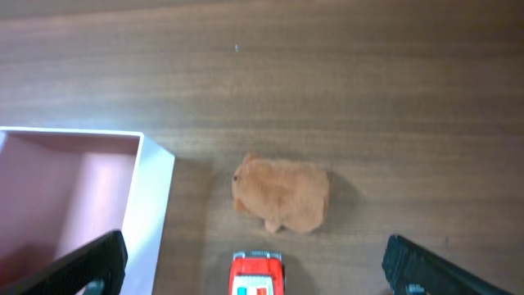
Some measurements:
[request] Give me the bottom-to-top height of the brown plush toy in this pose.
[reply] 8.6 cm
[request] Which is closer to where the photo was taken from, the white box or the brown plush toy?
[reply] the brown plush toy
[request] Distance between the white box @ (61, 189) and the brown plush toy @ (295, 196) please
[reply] 33.5 cm
